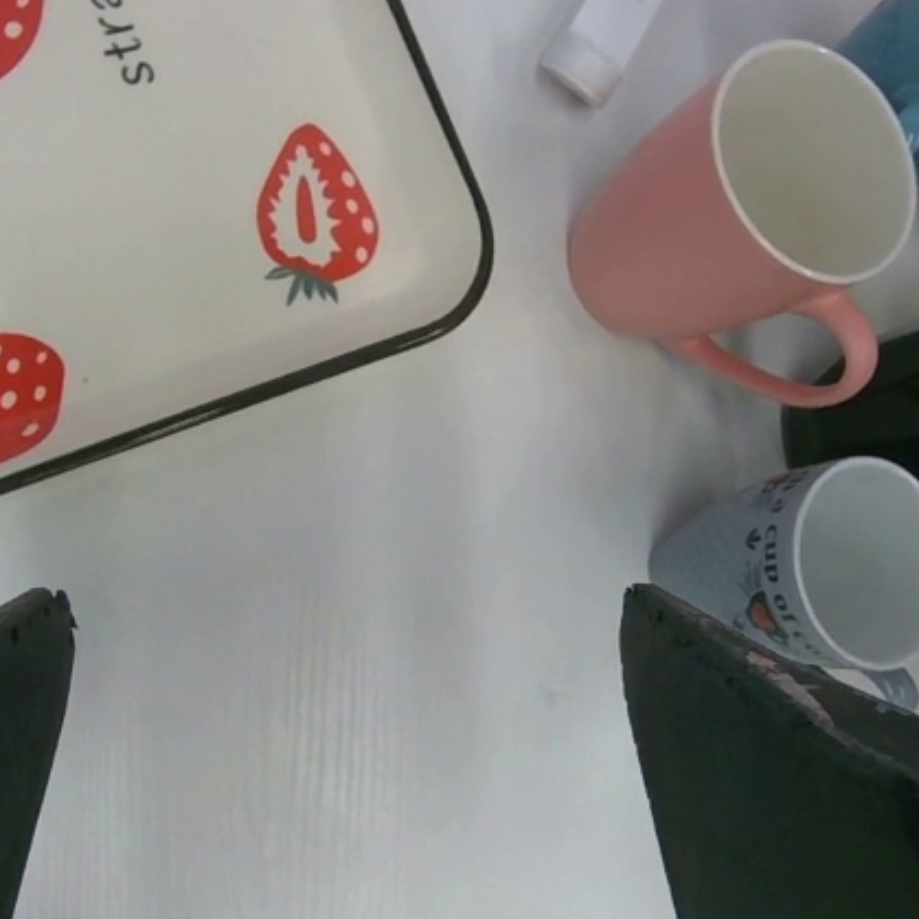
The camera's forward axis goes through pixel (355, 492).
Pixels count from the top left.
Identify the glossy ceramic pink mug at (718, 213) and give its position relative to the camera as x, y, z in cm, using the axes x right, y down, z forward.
(11.1, -8.5, 28.9)
